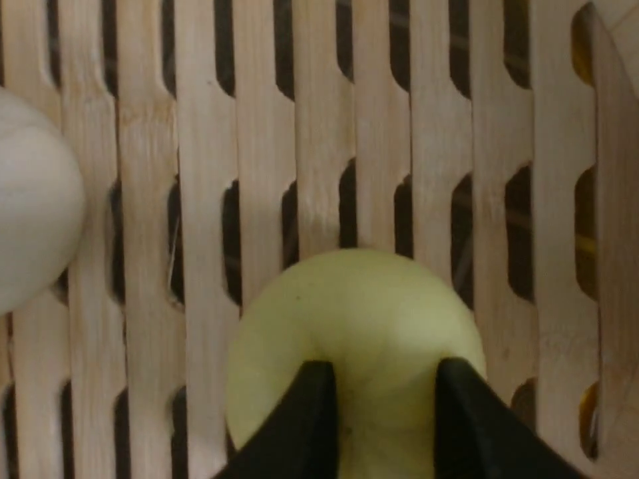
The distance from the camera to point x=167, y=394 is 15.4 cm.
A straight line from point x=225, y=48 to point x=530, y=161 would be 8.0 cm long.
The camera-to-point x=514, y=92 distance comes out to 14.3 cm.
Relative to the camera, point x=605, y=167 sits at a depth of 13.8 cm.
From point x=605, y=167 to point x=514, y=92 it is 2.8 cm.
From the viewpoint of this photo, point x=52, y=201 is 15.0 cm away.
